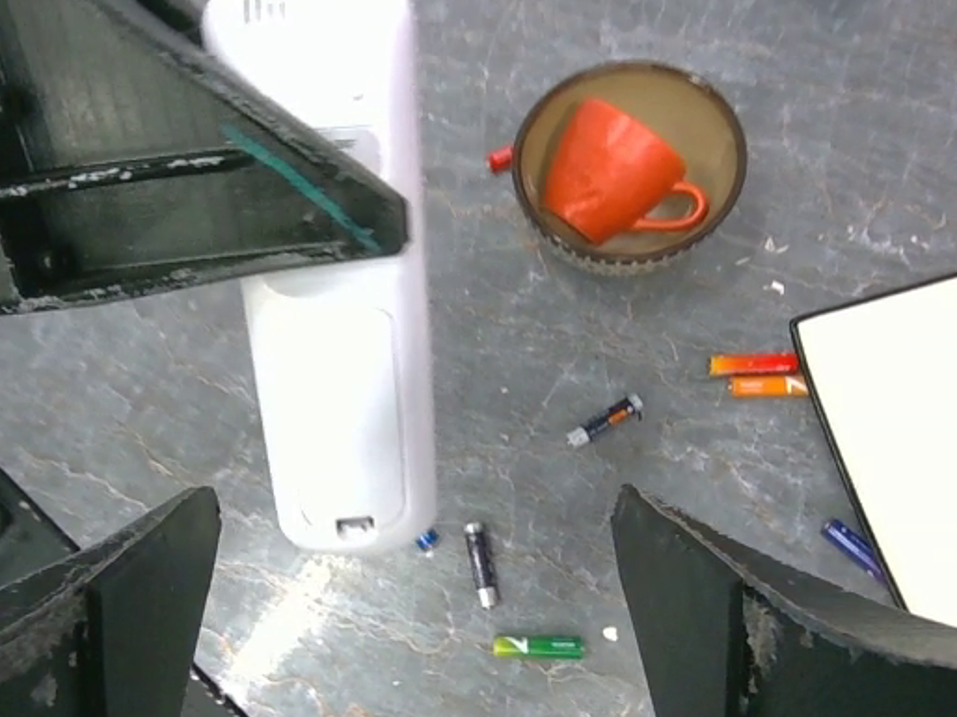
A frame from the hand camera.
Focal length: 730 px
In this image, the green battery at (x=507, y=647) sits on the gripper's right.
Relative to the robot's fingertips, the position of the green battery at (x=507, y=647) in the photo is lower.
